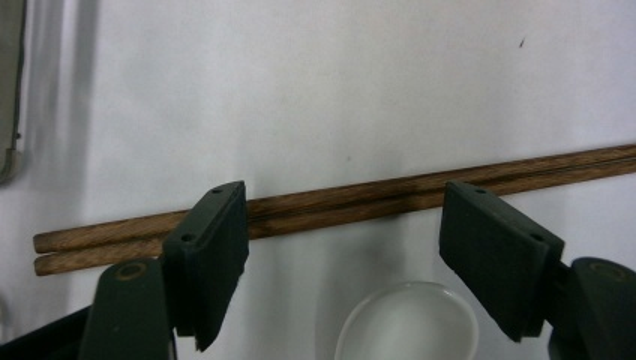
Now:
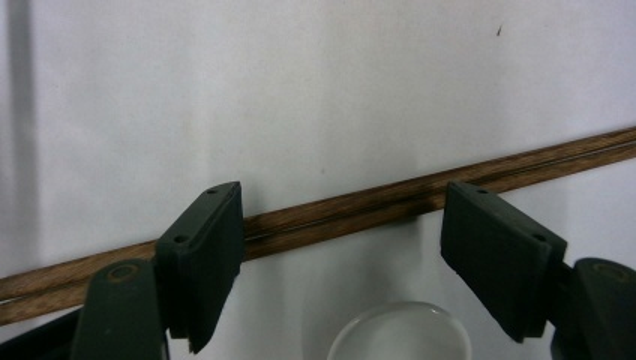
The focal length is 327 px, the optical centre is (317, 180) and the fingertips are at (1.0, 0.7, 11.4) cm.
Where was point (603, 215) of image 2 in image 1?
[611, 222]
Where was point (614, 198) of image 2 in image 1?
[622, 207]
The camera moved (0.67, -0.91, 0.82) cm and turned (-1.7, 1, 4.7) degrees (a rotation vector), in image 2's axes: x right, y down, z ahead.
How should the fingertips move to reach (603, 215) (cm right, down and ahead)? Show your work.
In image 1: (611, 222)
Lens distortion: small
With the camera's turn undone = (611, 222) rotated by (1.7, -1, -4.7) degrees = (602, 188)
Disparity in y = 188 - 215 = -27 px
Pixels from centre = 188 - 180 = 8 px
Depth = (focal length * move down - pixels from centre * move ahead) / disparity = (327 * (-0.91) - 8 * 0.82) / (-27) = (-297.57 - 6.56) / (-27) = -304.13 / (-27) = 11.3 cm
Right of the camera = (x - centre x) * depth / focal length = (603 - 317) * 11.3 / 327 = 9.9 cm
Down from the camera = (y - centre y) * depth / focal length = (215 - 180) * 11.3 / 327 = 1.2 cm
Offset = (right, down, depth) - fingertips = (9.9, 1.2, 11.3) - (1.0, 0.7, 11.4) = (8.9, 0.5, -0.1) cm
Is that point where the fingertips would close? no
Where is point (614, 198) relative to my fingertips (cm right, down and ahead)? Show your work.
In image 1: (622, 207)
Lens distortion: small
With the camera's turn undone = (622, 207) rotated by (1.7, -1, -4.7) degrees = (612, 173)
Disparity in y = 173 - 198 = -25 px
Pixels from centre = 173 - 180 = -7 px
Depth = (focal length * move down - pixels from centre * move ahead) / disparity = (327 * (-0.91) - (-7) * 0.82) / (-25) = (-297.57 - (-5.74)) / (-25) = -291.83 / (-25) = 11.7 cm
Right of the camera = (x - centre x) * depth / focal length = (614 - 317) * 11.7 / 327 = 10.6 cm
Down from the camera = (y - centre y) * depth / focal length = (198 - 180) * 11.7 / 327 = 0.6 cm
Offset = (right, down, depth) - fingertips = (10.6, 0.6, 11.7) - (1.0, 0.7, 11.4) = (9.6, -0.1, 0.3) cm
Is that point where the fingertips would close? no
